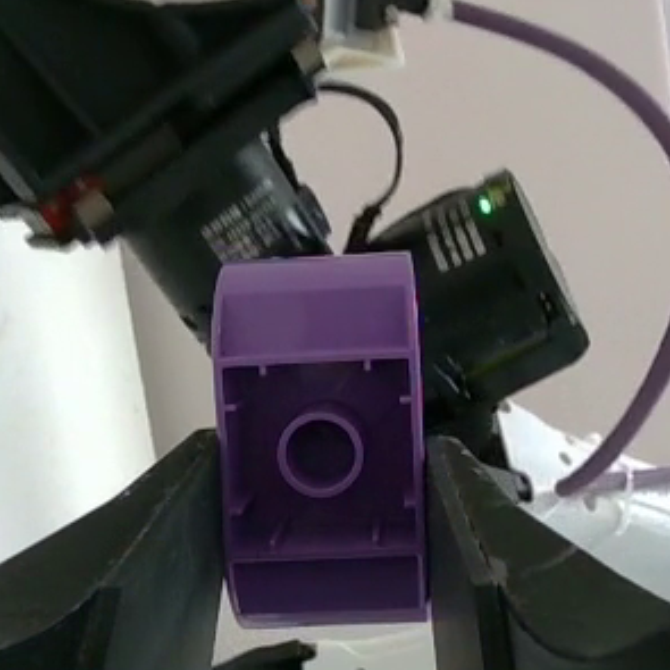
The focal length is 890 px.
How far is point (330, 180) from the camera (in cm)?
84.0
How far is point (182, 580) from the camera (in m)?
0.105
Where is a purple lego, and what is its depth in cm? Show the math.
Position in the image: (316, 335)
Edges: (310, 260), (330, 623)
Size in the image = sqrt((330 - 310)**2 + (623 - 260)**2) = 364 px
Real size ~ 5.8 cm
Depth = focal length * real size / size in the image = 890 * 5.8 / 364 = 14.2 cm
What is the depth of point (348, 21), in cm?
30.6
